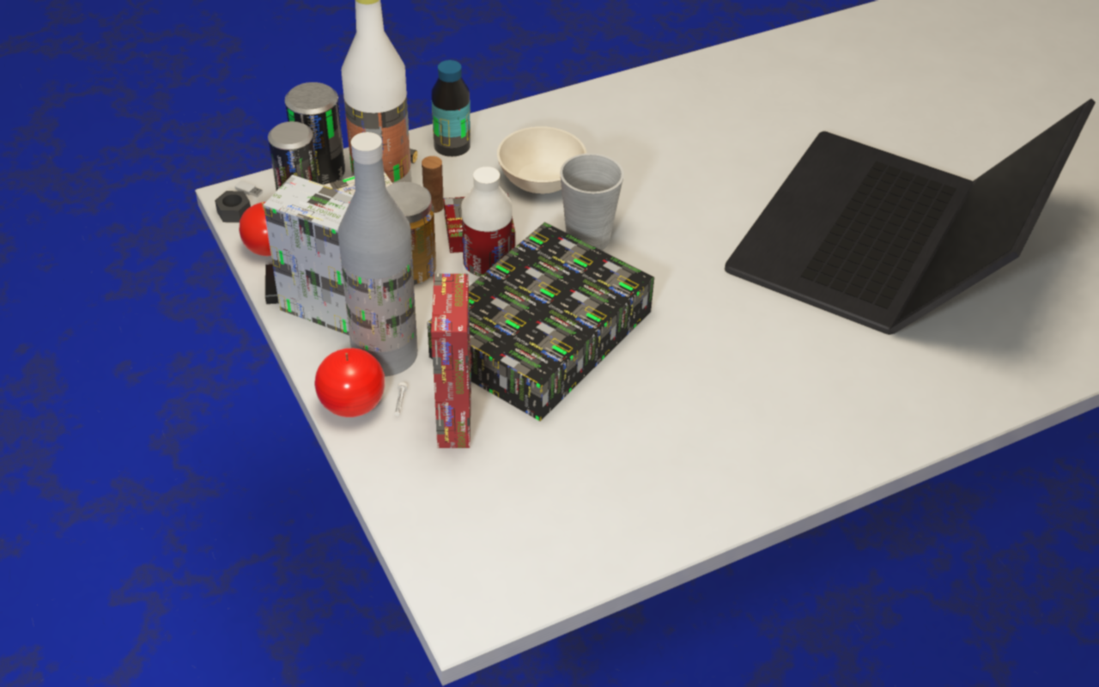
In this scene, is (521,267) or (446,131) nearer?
(521,267)

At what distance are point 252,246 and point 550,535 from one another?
54.0cm

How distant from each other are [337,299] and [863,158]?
0.741 metres

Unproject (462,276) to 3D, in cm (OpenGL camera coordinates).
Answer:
(-8.9, 6.8, -141.6)

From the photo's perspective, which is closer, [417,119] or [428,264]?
[428,264]

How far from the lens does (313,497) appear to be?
7.778 ft

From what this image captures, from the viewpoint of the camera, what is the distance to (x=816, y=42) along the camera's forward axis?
2058 millimetres

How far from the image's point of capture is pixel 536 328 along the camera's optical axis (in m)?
1.538

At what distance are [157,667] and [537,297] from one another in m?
0.984

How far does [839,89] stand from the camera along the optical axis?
6.477ft

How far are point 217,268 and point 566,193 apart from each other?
1.309m

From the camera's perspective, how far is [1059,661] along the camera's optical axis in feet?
7.147

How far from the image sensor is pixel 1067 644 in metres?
2.201

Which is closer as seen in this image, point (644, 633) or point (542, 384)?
point (542, 384)

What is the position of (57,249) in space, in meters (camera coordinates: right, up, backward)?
(-0.996, 0.191, -2.798)

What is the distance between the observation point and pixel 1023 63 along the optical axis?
2.033 m

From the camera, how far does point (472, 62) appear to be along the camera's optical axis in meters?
3.299

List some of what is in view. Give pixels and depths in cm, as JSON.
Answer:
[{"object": "bowl", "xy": [537, 157], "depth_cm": 183.3}, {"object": "cylinder", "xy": [434, 180], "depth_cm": 172.4}]
